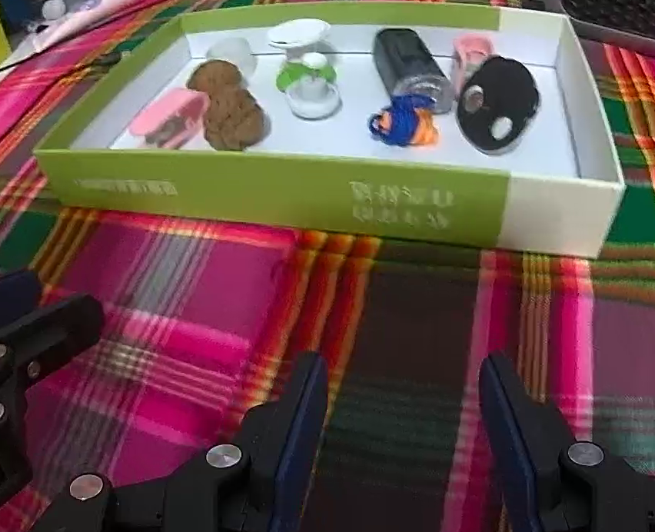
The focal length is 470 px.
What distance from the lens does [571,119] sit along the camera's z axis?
19.1 cm

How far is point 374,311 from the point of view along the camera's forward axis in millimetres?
151

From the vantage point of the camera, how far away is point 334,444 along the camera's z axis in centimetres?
12.6

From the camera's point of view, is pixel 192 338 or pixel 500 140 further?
pixel 500 140

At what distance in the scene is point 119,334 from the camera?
0.160m

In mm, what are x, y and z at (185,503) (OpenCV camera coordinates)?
(-24, 39, 69)

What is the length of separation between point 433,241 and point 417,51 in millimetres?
107

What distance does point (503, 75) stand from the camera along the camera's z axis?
0.176m

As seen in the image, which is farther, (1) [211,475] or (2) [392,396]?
(2) [392,396]

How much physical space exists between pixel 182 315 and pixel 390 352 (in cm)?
7.4

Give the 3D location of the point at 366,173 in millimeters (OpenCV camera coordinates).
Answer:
(12, -29, 144)

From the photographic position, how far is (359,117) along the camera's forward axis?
0.216 metres

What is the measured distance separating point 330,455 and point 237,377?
0.039 metres

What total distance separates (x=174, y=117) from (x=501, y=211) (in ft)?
0.502

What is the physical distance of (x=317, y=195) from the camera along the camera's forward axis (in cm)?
15.7

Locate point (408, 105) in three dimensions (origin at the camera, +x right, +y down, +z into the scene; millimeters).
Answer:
(33, -67, 187)

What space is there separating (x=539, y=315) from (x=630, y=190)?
0.080m

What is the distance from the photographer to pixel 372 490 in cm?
11.6

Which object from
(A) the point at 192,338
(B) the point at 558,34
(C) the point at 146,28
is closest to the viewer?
(A) the point at 192,338

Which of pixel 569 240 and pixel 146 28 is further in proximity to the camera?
pixel 146 28

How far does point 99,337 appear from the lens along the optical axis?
0.483 ft

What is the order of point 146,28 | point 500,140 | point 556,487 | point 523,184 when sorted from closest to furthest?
point 556,487 → point 523,184 → point 500,140 → point 146,28

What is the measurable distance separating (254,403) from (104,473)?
5.6 cm
